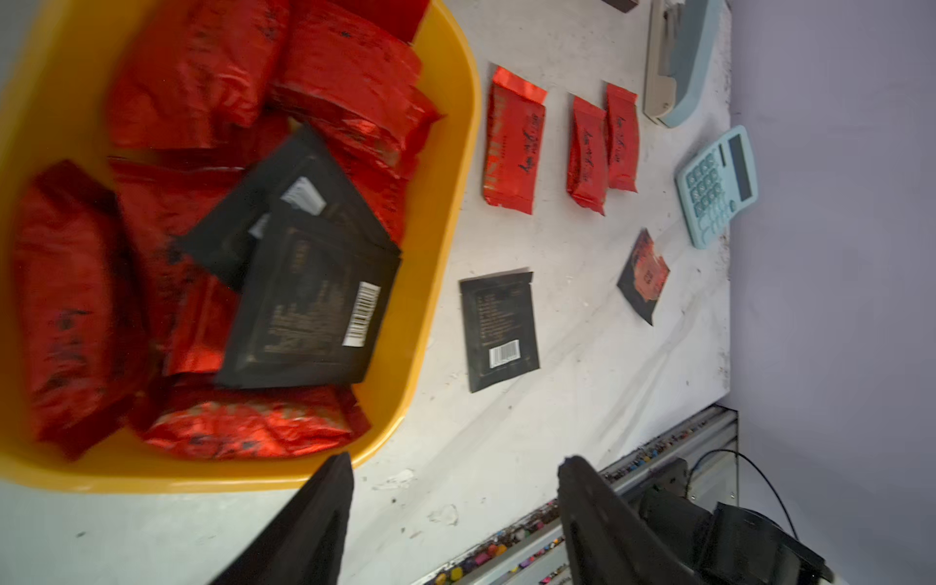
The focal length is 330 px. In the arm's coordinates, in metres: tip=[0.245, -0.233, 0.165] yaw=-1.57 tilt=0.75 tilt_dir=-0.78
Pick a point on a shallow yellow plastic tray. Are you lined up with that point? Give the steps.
Shallow yellow plastic tray: pixel (448, 191)
Where the gripper would land if lowered straight down: (353, 389)
Offset right in the image ≈ 0.045 m
Offset up in the image ≈ 0.107 m
Image right, in the arm's axes = (cos(yaw), sin(yaw)) = (cos(-1.57), sin(-1.57)) = (0.001, -1.000)
Image up, in the arm's axes = (-sin(yaw), cos(yaw)) = (1.000, 0.001)
Move = offset right * image right + offset up * image up = 0.045 * (0.001, -1.000) + 0.107 * (1.000, 0.001) = (0.107, -0.045) m
Goal = tip + move = (0.245, -0.233) + (0.107, -0.045) = (0.352, -0.278) m
Length of the move = sqrt(0.107^2 + (-0.045)^2) = 0.116 m
Lined up (within 0.02 m)? 0.116 >= 0.02, so no
